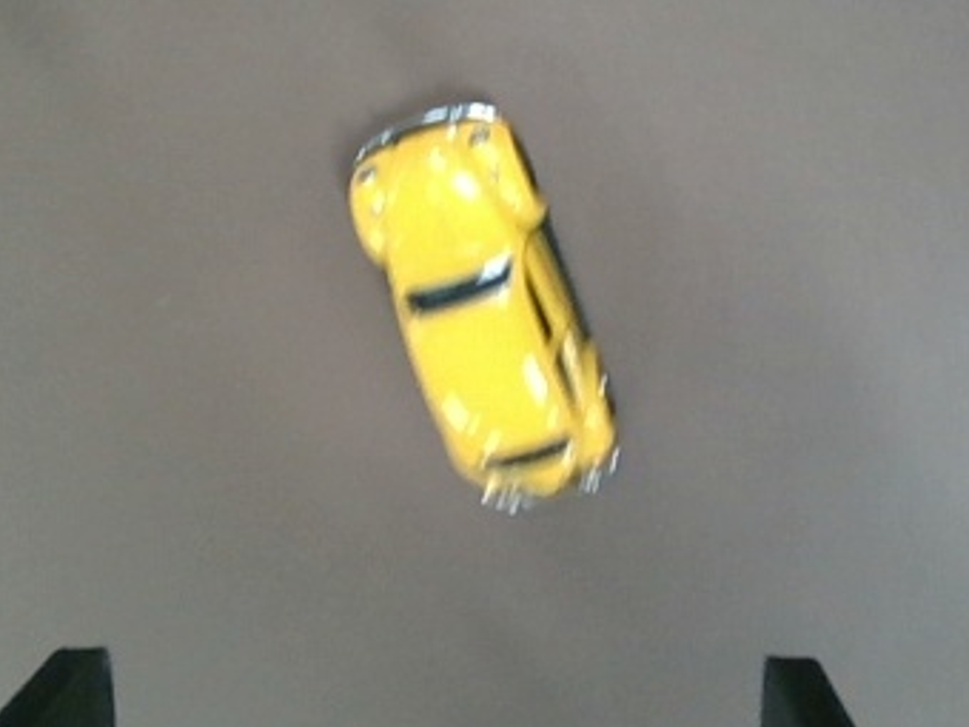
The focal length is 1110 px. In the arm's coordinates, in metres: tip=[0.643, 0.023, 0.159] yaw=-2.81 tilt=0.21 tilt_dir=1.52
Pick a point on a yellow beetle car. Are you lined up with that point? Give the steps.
Yellow beetle car: at (480, 309)
Where the gripper would land: (510, 363)
Error right in the picture ≈ -0.008 m
Error up in the picture ≈ 0.014 m
Picture right, in the arm's axes = (cos(yaw), sin(yaw)) = (cos(-2.81), sin(-2.81)) = (-0.946, -0.326)
Picture up, in the arm's axes = (-sin(yaw), cos(yaw)) = (0.326, -0.946)
Move = error right · picture right + error up · picture up = -0.008 · (-0.946, -0.326) + 0.014 · (0.326, -0.946) = (0.012, -0.011) m
Goal = tip + move = (0.643, 0.023) + (0.012, -0.011) = (0.655, 0.012) m
Distance to move = √(0.012² + (-0.011)²) = 0.016 m
Lined up (within 0.02 m)? 0.016 < 0.02, so yes
